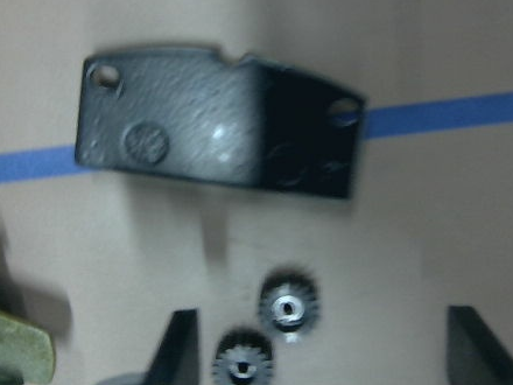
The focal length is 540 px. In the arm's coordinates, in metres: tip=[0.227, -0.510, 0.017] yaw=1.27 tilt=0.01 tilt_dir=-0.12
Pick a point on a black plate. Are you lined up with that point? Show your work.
Black plate: pixel (219, 121)
Going straight down, the gripper lands at: (315, 293)
Offset right in the image: about -0.030 m
Offset up in the image: about 0.061 m
Image right, in the arm's axes = (cos(yaw), sin(yaw)) = (cos(1.27), sin(1.27)) = (0.296, 0.955)
Image up, in the arm's axes = (-sin(yaw), cos(yaw)) = (-0.955, 0.296)
Move = offset right * image right + offset up * image up = -0.030 * (0.296, 0.955) + 0.061 * (-0.955, 0.296) = (-0.067, -0.011) m
Goal = tip + move = (0.227, -0.510) + (-0.067, -0.011) = (0.160, -0.521) m
Distance to move = sqrt((-0.067)^2 + (-0.011)^2) = 0.068 m
Lined up (within 0.02 m)? 0.068 >= 0.02, so no
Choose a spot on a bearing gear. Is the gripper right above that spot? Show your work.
Bearing gear: pixel (287, 301)
Going straight down, the gripper lands at: (315, 293)
Offset right in the image: about -0.011 m
Offset up in the image: about -0.003 m
Image right, in the arm's axes = (cos(yaw), sin(yaw)) = (cos(1.27), sin(1.27)) = (0.296, 0.955)
Image up, in the arm's axes = (-sin(yaw), cos(yaw)) = (-0.955, 0.296)
Move = offset right * image right + offset up * image up = -0.011 * (0.296, 0.955) + (-0.003) * (-0.955, 0.296) = (0.000, -0.011) m
Goal = tip + move = (0.227, -0.510) + (0.000, -0.011) = (0.227, -0.521) m
Distance to move = sqrt(0.000^2 + (-0.011)^2) = 0.011 m
Lined up (within 0.02 m)? 0.011 < 0.02, so yes
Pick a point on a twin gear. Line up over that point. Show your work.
Twin gear: pixel (243, 364)
Going straight down, the gripper lands at: (315, 293)
Offset right in the image: about -0.026 m
Offset up in the image: about -0.027 m
Image right, in the arm's axes = (cos(yaw), sin(yaw)) = (cos(1.27), sin(1.27)) = (0.296, 0.955)
Image up, in the arm's axes = (-sin(yaw), cos(yaw)) = (-0.955, 0.296)
Move = offset right * image right + offset up * image up = -0.026 * (0.296, 0.955) + (-0.027) * (-0.955, 0.296) = (0.018, -0.033) m
Goal = tip + move = (0.227, -0.510) + (0.018, -0.033) = (0.245, -0.543) m
Distance to move = sqrt(0.018^2 + (-0.033)^2) = 0.038 m
Already lined up (within 0.02 m)? 0.038 >= 0.02, so no
